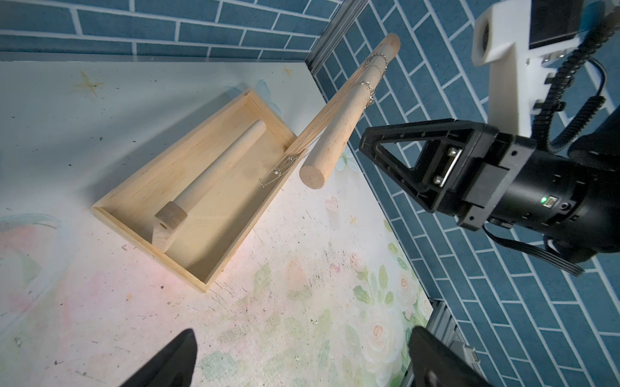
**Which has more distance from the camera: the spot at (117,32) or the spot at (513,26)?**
The spot at (117,32)

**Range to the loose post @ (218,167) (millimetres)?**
203 mm

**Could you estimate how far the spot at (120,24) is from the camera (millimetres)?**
306 mm

